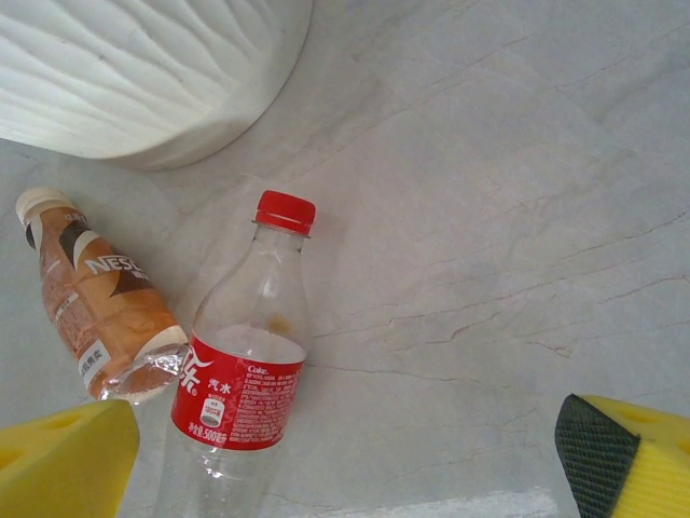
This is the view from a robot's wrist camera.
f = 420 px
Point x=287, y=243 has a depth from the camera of twenty-two centimetres.
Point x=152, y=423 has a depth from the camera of twenty-eight centimetres.
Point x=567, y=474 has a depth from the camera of nine centimetres.
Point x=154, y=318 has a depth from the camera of twenty-two centimetres.
